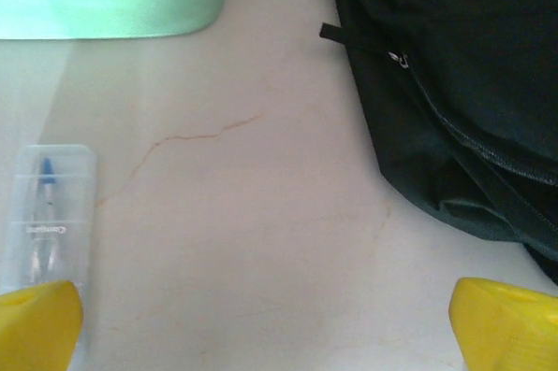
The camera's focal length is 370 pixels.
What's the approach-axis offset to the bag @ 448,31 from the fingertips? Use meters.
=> About 0.172 m.
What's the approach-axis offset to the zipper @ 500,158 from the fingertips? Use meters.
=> About 0.098 m.
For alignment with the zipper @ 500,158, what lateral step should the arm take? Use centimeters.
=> Approximately 11.9 cm to the right.
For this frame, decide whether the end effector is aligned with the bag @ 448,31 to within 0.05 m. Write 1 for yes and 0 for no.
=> 0
